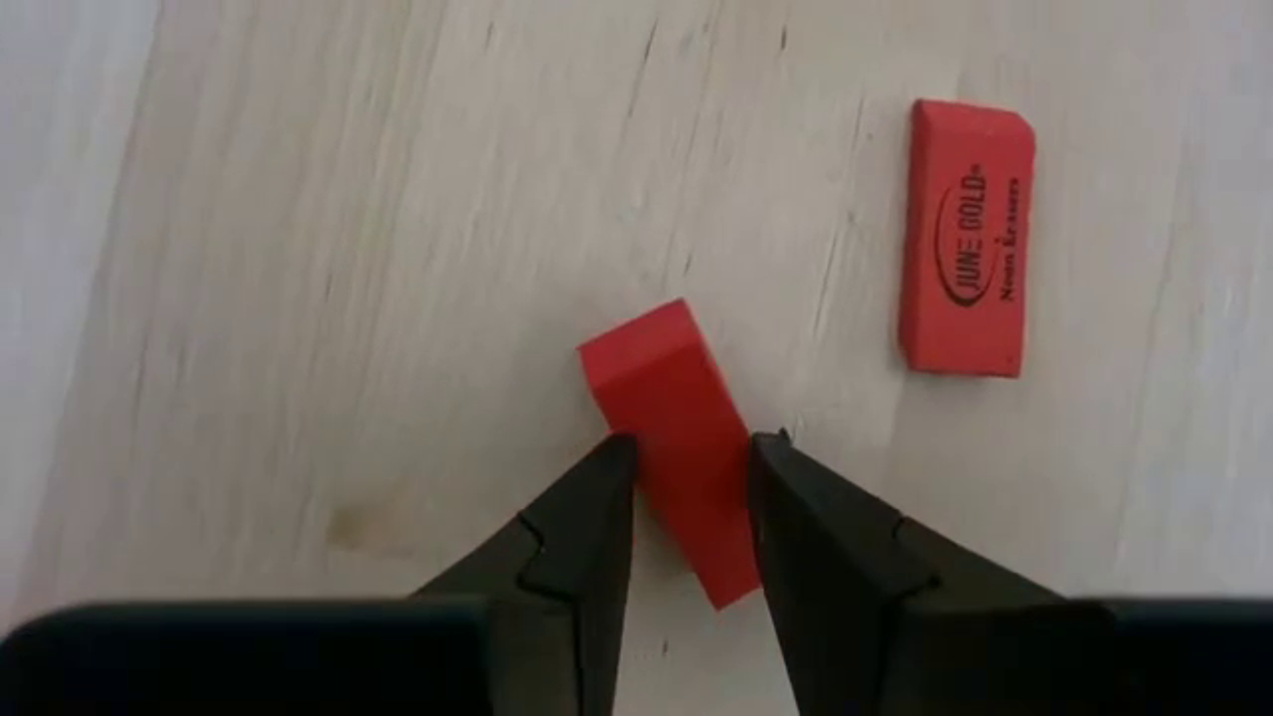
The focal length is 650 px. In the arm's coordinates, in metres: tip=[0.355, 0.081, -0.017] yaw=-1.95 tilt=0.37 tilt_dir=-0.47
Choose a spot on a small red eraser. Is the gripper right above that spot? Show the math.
Small red eraser: pixel (667, 388)
Going straight down, the gripper lands at: (695, 465)
Gap right in the picture ≈ -0.006 m
Gap up in the picture ≈ 0.013 m
Picture right, in the arm's axes = (cos(yaw), sin(yaw)) = (cos(-1.95), sin(-1.95)) = (-0.370, -0.929)
Picture up, in the arm's axes = (-sin(yaw), cos(yaw)) = (0.929, -0.370)
Move = gap right · picture right + gap up · picture up = -0.006 · (-0.370, -0.929) + 0.013 · (0.929, -0.370) = (0.014, 0.001) m
New position = tip + move = (0.355, 0.081) + (0.014, 0.001) = (0.369, 0.082) m
Distance to move = √(0.014² + 0.001²) = 0.014 m
Lined up (within 0.02 m)? 0.014 < 0.02, so yes
